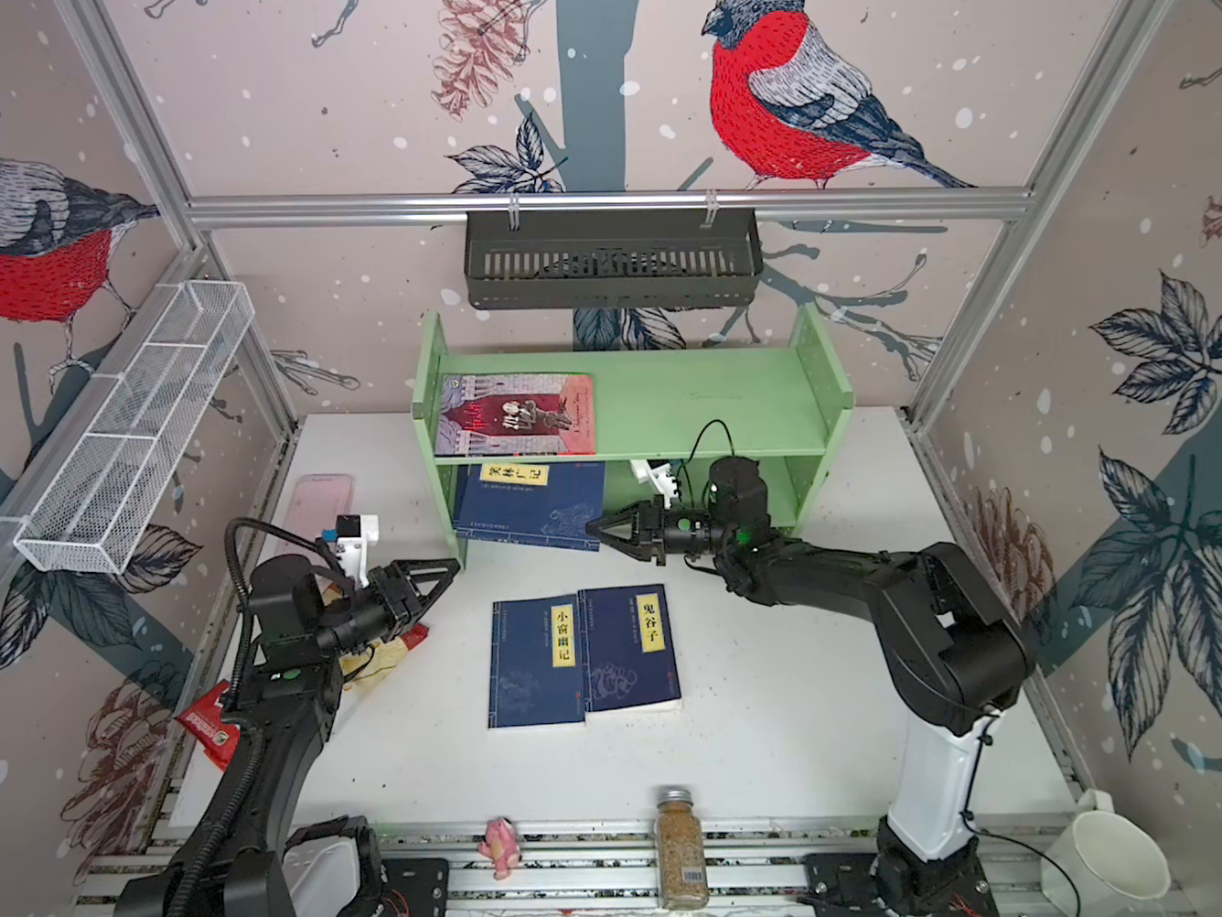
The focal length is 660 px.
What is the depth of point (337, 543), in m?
0.746
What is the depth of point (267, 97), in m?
0.857
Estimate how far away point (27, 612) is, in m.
0.698
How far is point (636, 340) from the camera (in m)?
1.163
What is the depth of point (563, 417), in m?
0.839
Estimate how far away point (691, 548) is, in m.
0.815
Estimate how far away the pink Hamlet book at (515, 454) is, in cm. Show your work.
Opposite edges: (435, 455), (595, 454)
Real size ≈ 19.4 cm
Size in pixels = √((595 - 435)² + (455 - 454)²) = 160 px
Depth = focal length · real size / size in pixels = 660 · 19.4 / 160 = 80.0 cm
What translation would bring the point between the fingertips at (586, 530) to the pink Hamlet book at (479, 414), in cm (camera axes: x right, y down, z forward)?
-13.6, -14.9, -2.1
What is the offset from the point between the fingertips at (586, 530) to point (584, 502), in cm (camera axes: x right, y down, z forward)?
-0.3, -3.5, 1.6
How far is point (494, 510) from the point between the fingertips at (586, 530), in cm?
12.6
